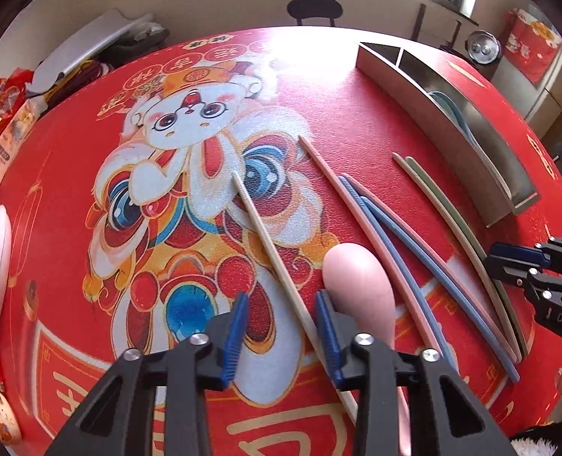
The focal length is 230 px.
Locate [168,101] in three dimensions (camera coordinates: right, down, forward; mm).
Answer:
(-133, -152, 221)

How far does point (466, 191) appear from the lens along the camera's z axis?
16.0 cm

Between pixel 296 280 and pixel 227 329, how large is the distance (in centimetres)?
5.6

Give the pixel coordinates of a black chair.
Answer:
(312, 9)

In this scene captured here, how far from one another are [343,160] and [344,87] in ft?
0.407

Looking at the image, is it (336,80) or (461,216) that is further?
(336,80)

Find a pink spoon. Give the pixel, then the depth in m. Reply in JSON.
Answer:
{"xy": [361, 272], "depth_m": 0.118}

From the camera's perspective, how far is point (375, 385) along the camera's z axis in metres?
0.053

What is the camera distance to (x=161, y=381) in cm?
6.2

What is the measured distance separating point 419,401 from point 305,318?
0.078m

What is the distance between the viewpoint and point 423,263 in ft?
0.442

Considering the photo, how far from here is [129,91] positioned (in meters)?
0.251

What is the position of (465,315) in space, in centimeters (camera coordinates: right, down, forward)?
(13.2, 6.0, 11.7)

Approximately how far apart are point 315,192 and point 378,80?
197 millimetres

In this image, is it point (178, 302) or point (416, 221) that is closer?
point (178, 302)

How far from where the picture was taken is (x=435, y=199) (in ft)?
0.498

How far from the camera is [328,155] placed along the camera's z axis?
6.86 inches

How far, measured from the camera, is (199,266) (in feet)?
0.449

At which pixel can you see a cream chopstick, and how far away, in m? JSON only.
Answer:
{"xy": [271, 246], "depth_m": 0.139}
